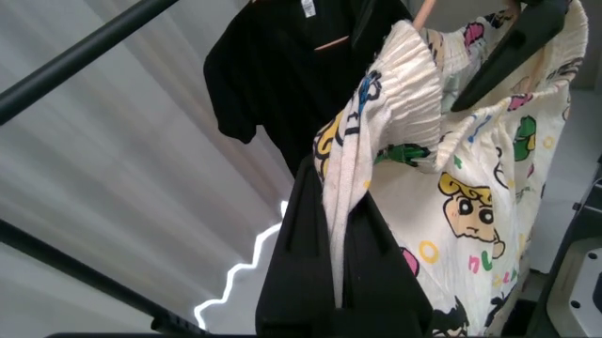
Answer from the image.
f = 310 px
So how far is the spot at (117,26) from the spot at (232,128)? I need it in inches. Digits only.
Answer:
13.4
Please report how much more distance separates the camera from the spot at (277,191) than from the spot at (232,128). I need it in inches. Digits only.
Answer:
21.9
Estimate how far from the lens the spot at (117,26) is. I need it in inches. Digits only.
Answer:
16.1
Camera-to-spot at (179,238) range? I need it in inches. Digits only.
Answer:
40.7
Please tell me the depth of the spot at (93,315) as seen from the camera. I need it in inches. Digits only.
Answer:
35.5
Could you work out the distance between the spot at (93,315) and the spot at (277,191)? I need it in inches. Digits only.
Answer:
29.0
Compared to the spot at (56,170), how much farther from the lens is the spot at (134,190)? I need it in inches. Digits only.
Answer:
5.4
